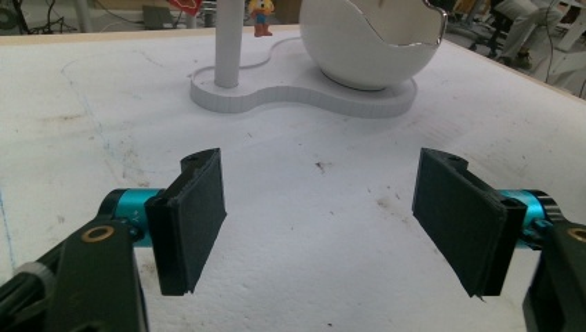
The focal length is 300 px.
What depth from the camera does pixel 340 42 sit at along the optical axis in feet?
0.826

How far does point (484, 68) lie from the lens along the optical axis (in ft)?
1.627

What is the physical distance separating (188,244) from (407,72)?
0.835 feet

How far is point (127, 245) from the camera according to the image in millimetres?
65

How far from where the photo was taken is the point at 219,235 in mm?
160

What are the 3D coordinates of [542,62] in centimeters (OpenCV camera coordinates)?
(177.2, -73.4, 211.6)

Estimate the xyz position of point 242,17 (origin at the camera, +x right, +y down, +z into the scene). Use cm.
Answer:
(-3.8, -11.1, 22.4)

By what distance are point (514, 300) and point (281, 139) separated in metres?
0.178

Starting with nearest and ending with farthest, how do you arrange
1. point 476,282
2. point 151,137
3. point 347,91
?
1. point 476,282
2. point 151,137
3. point 347,91

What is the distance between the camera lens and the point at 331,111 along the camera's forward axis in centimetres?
28.3

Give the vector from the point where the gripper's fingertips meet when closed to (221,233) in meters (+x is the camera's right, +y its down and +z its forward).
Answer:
(-0.048, 0.029, 0.048)

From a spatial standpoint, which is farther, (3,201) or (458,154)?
(458,154)

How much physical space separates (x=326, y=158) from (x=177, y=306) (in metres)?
0.141

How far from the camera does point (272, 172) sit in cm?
20.5

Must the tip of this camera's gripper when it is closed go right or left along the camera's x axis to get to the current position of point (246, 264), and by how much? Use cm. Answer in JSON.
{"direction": "left", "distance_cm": 3.3}

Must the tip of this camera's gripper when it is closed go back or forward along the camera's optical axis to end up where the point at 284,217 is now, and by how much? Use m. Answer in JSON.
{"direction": "forward", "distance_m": 0.063}

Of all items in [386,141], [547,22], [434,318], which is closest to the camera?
[434,318]

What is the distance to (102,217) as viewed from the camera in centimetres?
7.6

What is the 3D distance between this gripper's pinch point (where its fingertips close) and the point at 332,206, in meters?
0.082

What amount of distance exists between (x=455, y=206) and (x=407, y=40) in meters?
0.273

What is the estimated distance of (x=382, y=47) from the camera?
0.242 metres

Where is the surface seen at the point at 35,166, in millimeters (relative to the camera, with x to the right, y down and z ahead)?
(-147, 0, 170)

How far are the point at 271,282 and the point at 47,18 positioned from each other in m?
2.117

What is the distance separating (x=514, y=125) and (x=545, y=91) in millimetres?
196

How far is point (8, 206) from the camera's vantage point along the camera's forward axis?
0.149 metres

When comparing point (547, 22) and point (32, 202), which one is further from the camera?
point (547, 22)
